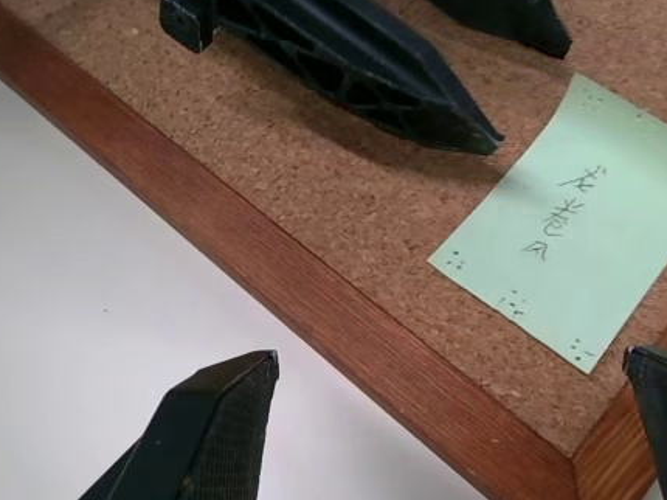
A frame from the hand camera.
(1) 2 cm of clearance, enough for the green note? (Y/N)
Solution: N
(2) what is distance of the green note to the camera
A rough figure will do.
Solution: Close to 17 cm.
